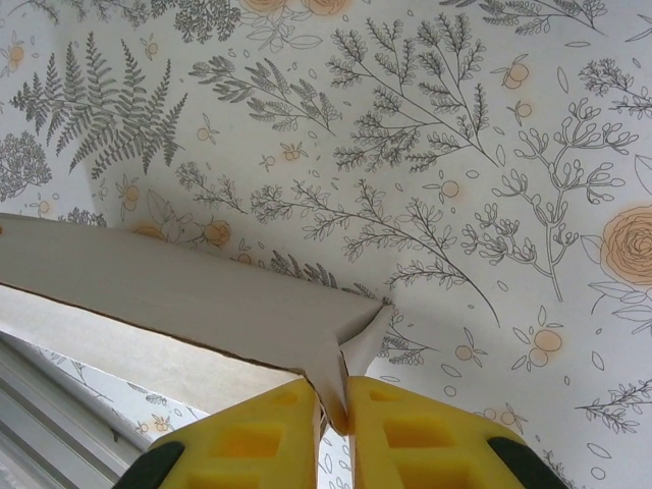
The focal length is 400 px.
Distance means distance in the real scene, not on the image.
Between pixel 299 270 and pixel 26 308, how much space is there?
0.14 metres

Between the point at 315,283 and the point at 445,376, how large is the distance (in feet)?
0.29

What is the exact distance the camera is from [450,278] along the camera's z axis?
0.22 m

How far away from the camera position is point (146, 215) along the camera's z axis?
0.893ft

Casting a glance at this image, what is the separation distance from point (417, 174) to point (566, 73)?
3.54 inches

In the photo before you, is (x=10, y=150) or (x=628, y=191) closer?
(x=628, y=191)

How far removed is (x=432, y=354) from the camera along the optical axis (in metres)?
0.22

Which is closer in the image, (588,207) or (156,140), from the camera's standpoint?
(588,207)

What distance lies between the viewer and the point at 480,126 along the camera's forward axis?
213 mm

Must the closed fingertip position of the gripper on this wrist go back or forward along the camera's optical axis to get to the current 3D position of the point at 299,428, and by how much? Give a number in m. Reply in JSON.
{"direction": "back", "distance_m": 0.025}

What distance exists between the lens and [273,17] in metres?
0.25

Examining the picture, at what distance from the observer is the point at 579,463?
201 mm

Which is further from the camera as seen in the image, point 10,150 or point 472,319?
point 10,150

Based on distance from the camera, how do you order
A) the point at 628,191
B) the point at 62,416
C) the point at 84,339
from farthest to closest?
the point at 62,416 → the point at 628,191 → the point at 84,339

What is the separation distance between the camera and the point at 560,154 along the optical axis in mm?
203

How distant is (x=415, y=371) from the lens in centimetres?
22.3

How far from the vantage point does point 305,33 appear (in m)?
0.24

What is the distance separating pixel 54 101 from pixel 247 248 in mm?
193

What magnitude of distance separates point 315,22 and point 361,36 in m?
0.03

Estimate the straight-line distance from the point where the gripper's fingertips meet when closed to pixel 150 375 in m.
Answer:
0.06

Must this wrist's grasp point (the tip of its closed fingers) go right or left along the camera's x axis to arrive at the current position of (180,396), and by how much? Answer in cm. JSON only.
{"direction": "left", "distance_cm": 4.2}

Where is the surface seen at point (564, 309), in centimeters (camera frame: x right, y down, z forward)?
(12.1, 3.3, 20.2)

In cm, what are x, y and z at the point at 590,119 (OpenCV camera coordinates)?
(13.2, -6.3, 19.9)

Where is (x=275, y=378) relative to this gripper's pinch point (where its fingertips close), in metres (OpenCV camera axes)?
(-0.014, -0.003, 0.002)

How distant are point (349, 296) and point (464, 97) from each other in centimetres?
12.5

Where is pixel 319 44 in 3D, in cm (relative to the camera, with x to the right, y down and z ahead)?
(-0.6, -12.0, 23.8)

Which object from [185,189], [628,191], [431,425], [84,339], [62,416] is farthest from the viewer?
[62,416]
